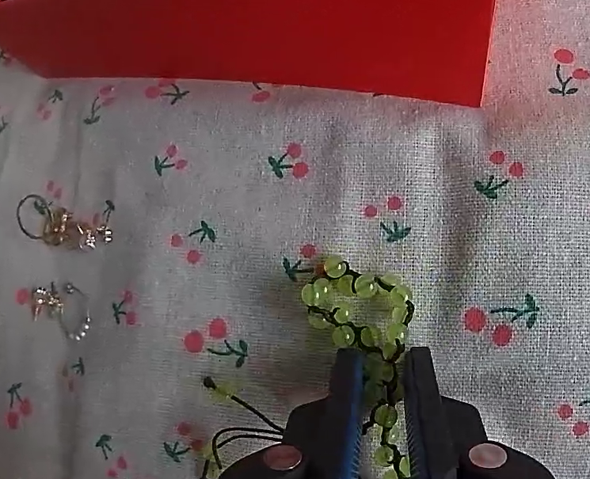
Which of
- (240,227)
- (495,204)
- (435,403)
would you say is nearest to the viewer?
(435,403)

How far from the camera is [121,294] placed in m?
0.147

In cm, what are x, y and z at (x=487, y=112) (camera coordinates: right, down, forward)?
(5.2, -3.5, 12.2)

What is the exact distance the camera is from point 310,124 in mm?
137

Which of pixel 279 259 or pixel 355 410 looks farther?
pixel 279 259

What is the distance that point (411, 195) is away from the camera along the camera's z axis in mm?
125

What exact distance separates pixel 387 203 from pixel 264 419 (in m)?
0.067

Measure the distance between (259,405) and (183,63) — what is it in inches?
4.07

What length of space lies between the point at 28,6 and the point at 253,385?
0.426 feet

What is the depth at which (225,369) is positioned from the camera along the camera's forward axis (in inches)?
5.19

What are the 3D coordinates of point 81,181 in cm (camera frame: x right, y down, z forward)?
(-7.7, -2.0, 16.1)

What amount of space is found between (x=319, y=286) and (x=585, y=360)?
0.070m

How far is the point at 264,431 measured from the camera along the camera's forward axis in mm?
125

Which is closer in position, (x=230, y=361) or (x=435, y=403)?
(x=435, y=403)

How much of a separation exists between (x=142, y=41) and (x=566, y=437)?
0.159 m

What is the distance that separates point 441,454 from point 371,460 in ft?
0.133

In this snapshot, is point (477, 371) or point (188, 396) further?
point (188, 396)

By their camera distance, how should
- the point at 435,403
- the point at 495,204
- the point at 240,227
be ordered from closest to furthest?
the point at 435,403
the point at 495,204
the point at 240,227

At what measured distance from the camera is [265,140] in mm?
141

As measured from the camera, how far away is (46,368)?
0.500 feet

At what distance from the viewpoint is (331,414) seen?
0.093 m

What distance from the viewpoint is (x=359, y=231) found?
5.01 inches

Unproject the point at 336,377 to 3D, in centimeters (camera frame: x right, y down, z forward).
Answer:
(0.9, 3.1, 10.5)
